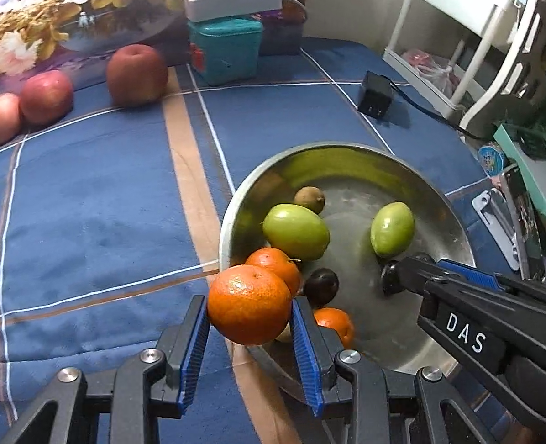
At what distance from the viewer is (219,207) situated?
23.2cm

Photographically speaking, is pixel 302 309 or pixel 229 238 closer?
pixel 302 309

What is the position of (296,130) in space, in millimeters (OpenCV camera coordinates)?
(27, -102, 300)

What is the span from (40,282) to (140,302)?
98mm

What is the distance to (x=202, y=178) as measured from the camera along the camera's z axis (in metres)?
0.243

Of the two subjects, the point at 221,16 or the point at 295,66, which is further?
the point at 295,66

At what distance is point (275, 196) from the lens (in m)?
0.235

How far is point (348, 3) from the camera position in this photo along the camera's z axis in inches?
16.78

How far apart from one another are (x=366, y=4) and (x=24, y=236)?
2.262 ft

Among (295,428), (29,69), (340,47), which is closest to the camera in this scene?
(295,428)

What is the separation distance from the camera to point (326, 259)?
229mm

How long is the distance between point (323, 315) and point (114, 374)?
0.139 metres

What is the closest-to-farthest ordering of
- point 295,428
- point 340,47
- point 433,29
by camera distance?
point 295,428
point 340,47
point 433,29

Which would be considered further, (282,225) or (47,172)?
(47,172)

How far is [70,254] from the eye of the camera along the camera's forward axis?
0.188 metres

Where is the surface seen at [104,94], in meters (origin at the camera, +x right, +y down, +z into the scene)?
(-0.222, -0.175, 0.298)

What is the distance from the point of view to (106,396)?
2.17 inches

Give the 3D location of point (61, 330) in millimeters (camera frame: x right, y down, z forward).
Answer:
(-160, 84, 157)

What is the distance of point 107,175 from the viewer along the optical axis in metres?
0.231

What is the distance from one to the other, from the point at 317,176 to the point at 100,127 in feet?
0.810

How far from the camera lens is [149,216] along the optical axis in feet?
0.710

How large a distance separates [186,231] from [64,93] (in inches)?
9.90

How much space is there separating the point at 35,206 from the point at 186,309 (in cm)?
19.0
